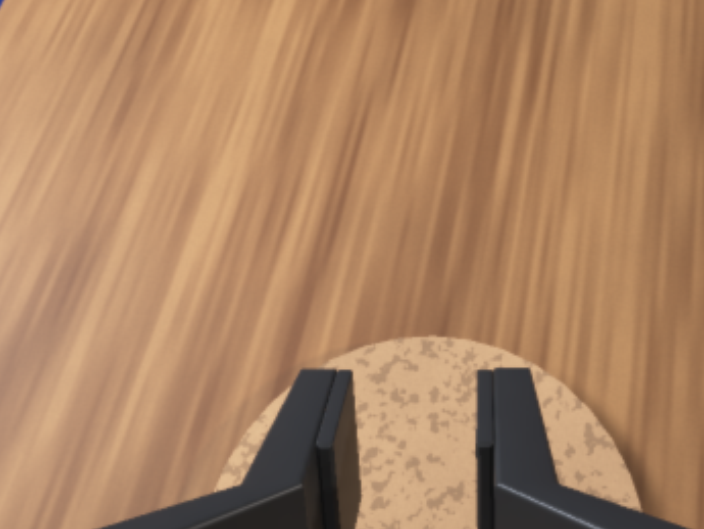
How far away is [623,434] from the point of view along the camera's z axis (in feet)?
0.611

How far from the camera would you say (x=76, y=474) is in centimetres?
20.2

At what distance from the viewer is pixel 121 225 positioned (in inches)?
9.01

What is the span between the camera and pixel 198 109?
0.794 ft

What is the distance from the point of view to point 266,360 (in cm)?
20.7

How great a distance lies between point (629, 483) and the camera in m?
0.178

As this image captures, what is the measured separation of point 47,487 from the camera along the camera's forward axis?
0.201 m

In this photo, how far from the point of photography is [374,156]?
0.227 m
